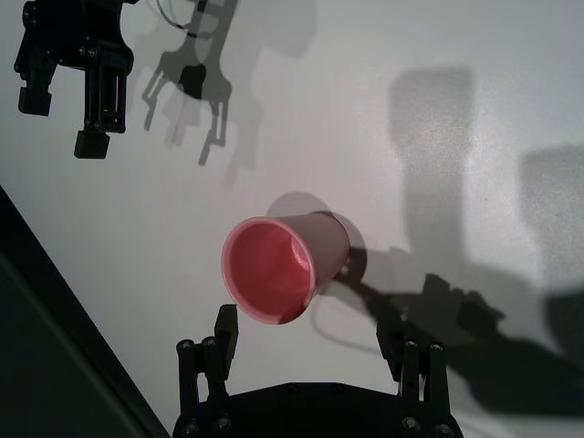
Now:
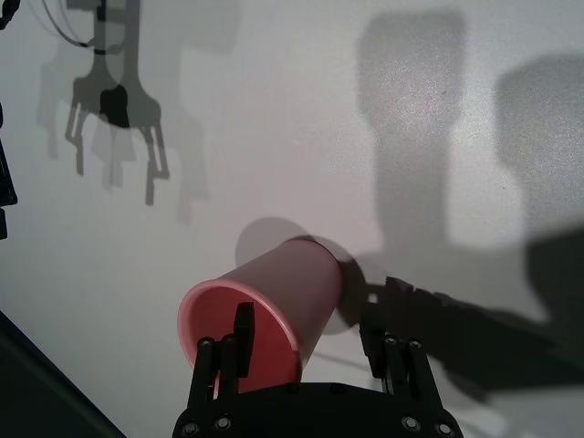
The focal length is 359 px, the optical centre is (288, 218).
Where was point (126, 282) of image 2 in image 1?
[162, 227]
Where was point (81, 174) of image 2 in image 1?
[147, 129]
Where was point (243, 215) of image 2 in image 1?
[279, 187]
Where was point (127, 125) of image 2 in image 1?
[199, 97]
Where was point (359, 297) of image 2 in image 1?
[358, 267]
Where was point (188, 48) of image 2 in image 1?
[267, 48]
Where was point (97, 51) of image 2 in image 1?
[189, 34]
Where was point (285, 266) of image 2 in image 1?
[311, 223]
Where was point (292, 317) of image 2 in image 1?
[314, 251]
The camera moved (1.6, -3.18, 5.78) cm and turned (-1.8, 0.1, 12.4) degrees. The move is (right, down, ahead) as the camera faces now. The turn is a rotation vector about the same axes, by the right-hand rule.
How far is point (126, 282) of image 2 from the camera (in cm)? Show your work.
Match in image 1: (162, 227)
Lens distortion: small
Corrected for the turn = (162, 227) rotated by (1.8, -0.1, -12.4) degrees = (165, 243)
Parallax in x = 165 - 126 = 39 px
Pixels from centre = 165 - 288 = -123 px
Depth = (focal length * move right - pixels from centre * move ahead) / parallax = (359 * 1.6 - (-123) * 5.78) / 39 = (574.4 - (-710.94)) / 39 = 1285.34 / 39 = 33.0 cm
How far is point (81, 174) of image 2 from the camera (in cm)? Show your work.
Match in image 1: (147, 129)
Lens distortion: small
Corrected for the turn = (147, 129) rotated by (1.8, -0.1, -12.4) degrees = (128, 150)
Parallax in x = 128 - 81 = 47 px
Pixels from centre = 128 - 288 = -160 px
Depth = (focal length * move right - pixels from centre * move ahead) / parallax = (359 * 1.6 - (-160) * 5.78) / 47 = (574.4 - (-924.8)) / 47 = 1499.2 / 47 = 31.9 cm
